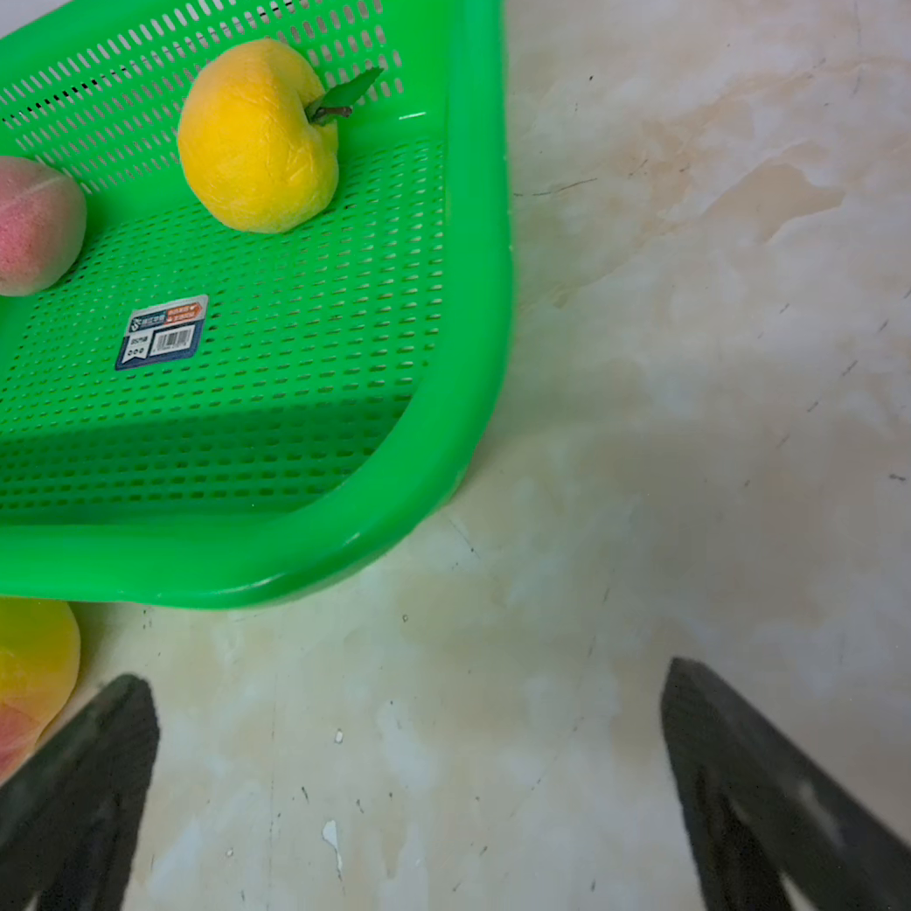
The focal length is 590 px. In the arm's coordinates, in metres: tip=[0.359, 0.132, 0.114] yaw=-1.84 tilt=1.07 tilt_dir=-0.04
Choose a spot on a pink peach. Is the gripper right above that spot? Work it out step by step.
Pink peach: pixel (3, 202)
Where the gripper would land: (544, 734)
Error right in the image: about -0.258 m
Error up in the image: about 0.238 m
Image right, in the arm's axes = (cos(yaw), sin(yaw)) = (cos(-1.84), sin(-1.84)) = (-0.266, -0.964)
Image up, in the arm's axes = (-sin(yaw), cos(yaw)) = (0.964, -0.266)
Move = error right * image right + error up * image up = -0.258 * (-0.266, -0.964) + 0.238 * (0.964, -0.266) = (0.298, 0.185) m
New position = tip + move = (0.359, 0.132) + (0.298, 0.185) = (0.657, 0.317) m
Length of the move = sqrt(0.298^2 + 0.185^2) = 0.351 m
Lined up (within 0.02 m)? 0.351 >= 0.02, so no
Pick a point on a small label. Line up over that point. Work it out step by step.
Small label: pixel (161, 337)
Where the gripper would land: (544, 734)
Error right in the image: about -0.178 m
Error up in the image: about 0.169 m
Image right, in the arm's axes = (cos(yaw), sin(yaw)) = (cos(-1.84), sin(-1.84)) = (-0.266, -0.964)
Image up, in the arm's axes = (-sin(yaw), cos(yaw)) = (0.964, -0.266)
Move = error right * image right + error up * image up = -0.178 * (-0.266, -0.964) + 0.169 * (0.964, -0.266) = (0.210, 0.127) m
New position = tip + move = (0.359, 0.132) + (0.210, 0.127) = (0.569, 0.259) m
Length of the move = sqrt(0.210^2 + 0.127^2) = 0.245 m
Lined up to begin with (within 0.02 m)? 0.245 >= 0.02, so no
